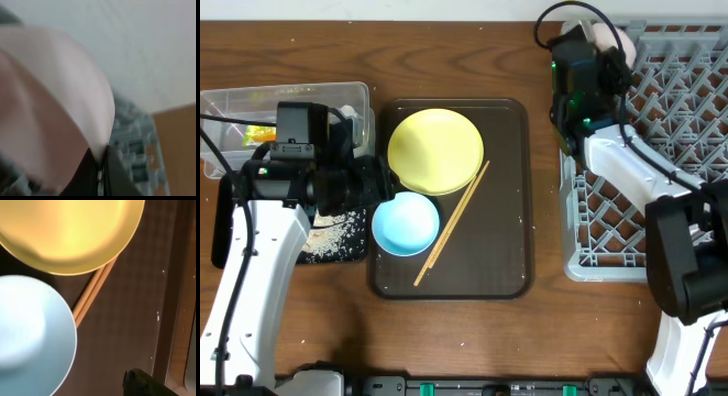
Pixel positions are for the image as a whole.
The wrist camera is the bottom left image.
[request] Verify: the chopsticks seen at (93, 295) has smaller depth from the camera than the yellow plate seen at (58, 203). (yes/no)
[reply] No.
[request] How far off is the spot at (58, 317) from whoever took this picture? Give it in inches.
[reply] The camera is 9.4 in from the spot at (58, 317).
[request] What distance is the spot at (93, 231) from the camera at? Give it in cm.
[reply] Estimated at 27.9 cm.
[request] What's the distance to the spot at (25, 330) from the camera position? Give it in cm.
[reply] Depth: 25.0 cm.
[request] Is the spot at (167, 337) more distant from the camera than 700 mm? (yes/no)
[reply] No.
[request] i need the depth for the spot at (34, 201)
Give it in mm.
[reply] The spot at (34, 201) sits about 239 mm away.
